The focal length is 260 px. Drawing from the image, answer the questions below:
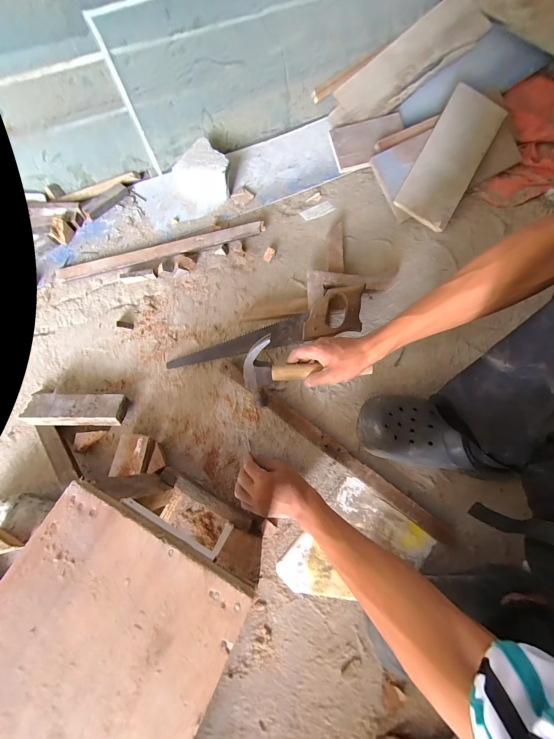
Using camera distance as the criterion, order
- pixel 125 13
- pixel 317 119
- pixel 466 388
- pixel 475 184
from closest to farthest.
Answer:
pixel 466 388, pixel 125 13, pixel 475 184, pixel 317 119

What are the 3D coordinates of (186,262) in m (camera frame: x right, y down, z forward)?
(-0.213, -0.254, 0.615)

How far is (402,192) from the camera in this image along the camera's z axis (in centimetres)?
63.2

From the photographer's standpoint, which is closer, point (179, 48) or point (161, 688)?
point (161, 688)

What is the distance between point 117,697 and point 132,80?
105.3 centimetres

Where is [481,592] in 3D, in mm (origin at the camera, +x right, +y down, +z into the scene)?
(278, 302, 353)

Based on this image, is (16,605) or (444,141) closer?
(16,605)

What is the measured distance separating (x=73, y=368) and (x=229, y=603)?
0.54 meters

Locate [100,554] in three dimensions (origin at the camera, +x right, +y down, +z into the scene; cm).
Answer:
(-17.5, 18.4, 25.8)

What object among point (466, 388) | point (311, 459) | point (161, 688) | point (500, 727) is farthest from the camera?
point (311, 459)

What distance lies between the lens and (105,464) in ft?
1.58

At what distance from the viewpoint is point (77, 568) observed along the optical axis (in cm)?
25.4

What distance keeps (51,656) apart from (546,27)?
1.64 meters

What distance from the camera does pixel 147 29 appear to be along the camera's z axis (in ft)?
1.89

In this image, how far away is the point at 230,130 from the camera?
71.5cm

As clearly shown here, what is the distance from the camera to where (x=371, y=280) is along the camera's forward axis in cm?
56.9

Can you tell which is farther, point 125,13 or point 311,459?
point 125,13

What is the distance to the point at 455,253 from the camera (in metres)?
0.65

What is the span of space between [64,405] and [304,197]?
744 millimetres

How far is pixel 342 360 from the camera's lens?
386 millimetres

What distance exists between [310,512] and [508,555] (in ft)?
1.17

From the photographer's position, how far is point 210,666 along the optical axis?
22.9cm

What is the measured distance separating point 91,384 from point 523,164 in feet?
4.01
